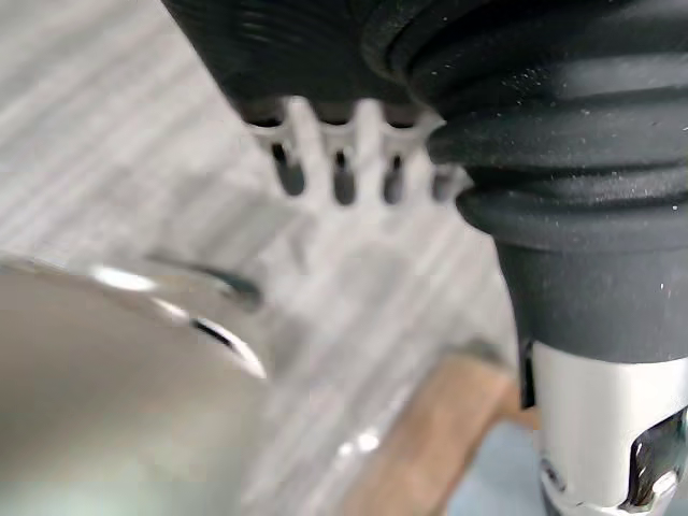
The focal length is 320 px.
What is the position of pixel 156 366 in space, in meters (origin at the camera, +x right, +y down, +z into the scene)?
(-0.087, 0.043, 0.142)

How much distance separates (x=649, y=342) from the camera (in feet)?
0.215

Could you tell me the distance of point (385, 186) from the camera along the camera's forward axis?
15.7 centimetres

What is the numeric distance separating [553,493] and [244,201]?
0.533 m

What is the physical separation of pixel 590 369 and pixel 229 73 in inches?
4.52

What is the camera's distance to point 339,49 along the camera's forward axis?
0.247ft

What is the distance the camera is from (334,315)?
1.948 feet

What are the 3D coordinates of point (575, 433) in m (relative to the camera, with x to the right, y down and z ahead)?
(0.059, 0.044, 0.086)

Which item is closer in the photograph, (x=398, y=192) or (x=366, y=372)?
(x=398, y=192)

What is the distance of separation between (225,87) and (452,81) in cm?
6.6

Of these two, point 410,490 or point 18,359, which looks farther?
point 410,490

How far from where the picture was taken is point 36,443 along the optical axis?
10.4 cm

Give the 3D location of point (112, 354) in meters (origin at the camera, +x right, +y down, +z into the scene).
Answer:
(-0.099, 0.035, 0.133)

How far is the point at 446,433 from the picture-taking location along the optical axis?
0.517 meters

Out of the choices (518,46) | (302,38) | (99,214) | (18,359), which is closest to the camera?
(518,46)

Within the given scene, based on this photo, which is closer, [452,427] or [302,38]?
[302,38]

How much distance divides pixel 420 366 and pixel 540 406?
0.591 m

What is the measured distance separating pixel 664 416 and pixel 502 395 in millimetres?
473

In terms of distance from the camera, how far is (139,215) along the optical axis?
491 millimetres

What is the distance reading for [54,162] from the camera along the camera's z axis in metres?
0.458

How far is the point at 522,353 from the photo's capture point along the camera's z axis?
0.290ft

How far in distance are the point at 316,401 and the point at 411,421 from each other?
17.4 centimetres

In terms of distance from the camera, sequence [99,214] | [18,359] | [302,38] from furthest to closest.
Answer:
1. [99,214]
2. [18,359]
3. [302,38]
